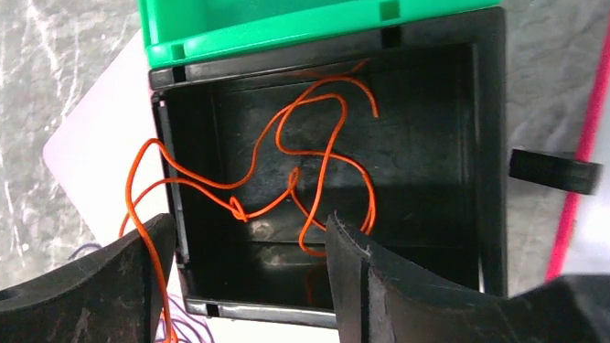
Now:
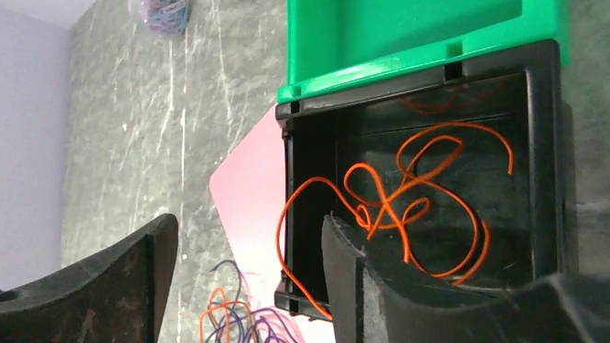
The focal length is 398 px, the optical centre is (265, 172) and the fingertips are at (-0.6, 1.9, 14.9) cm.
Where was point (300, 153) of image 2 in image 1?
[177, 121]
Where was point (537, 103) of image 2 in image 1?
[482, 74]
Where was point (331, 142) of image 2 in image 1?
[207, 101]
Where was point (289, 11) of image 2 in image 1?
out of view
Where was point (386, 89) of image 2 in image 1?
[303, 55]
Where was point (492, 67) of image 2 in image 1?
[436, 35]
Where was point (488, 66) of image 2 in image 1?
[432, 34]
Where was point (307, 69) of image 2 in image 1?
[169, 12]
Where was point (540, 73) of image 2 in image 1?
[487, 44]
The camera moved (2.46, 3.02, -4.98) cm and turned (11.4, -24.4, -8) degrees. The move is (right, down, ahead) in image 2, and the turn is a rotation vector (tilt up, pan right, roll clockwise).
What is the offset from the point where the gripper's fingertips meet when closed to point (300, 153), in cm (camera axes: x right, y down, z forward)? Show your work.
Same point in image 1: (177, 121)
Lens distortion: small
Without the rotation = (177, 121) rotated by (-11.4, 24.4, 8) degrees = (351, 202)
Disparity in x = 351 - 300 = 51 px
Pixels from centre = 351 - 265 = 86 px
Depth = (focal length * move right - pixels from centre * move ahead) / disparity = (398 * 2.46 - 86 * (-4.98)) / 51 = (979.08 - (-428.28)) / 51 = 1407.36 / 51 = 27.6 cm
Right of the camera = (x - centre x) * depth / focal length = (300 - 265) * 27.6 / 398 = 2.4 cm
Down from the camera = (y - centre y) * depth / focal length = (153 - 172) * 27.6 / 398 = -1.3 cm
Offset = (right, down, depth) - fingertips = (2.4, -1.3, 27.6) - (-0.6, 1.9, 14.9) = (3.0, -3.2, 12.7) cm
Between the fingers? no
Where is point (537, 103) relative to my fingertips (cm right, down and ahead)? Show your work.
Same point in image 1: (482, 74)
Lens distortion: small
Without the rotation = (482, 74) rotated by (-11.4, 24.4, 8) degrees = (793, 190)
Disparity in x = 793 - 537 = 256 px
Pixels from centre = 793 - 265 = 528 px
Depth = (focal length * move right - pixels from centre * move ahead) / disparity = (398 * 2.46 - 528 * (-4.98)) / 256 = (979.08 - (-2629.44)) / 256 = 3608.52 / 256 = 14.1 cm
Right of the camera ≈ 9.8 cm
Down from the camera ≈ -2.5 cm
Offset = (right, down, depth) - fingertips = (9.8, -2.5, 14.1) - (-0.6, 1.9, 14.9) = (10.4, -4.4, -0.8) cm
Between the fingers? no
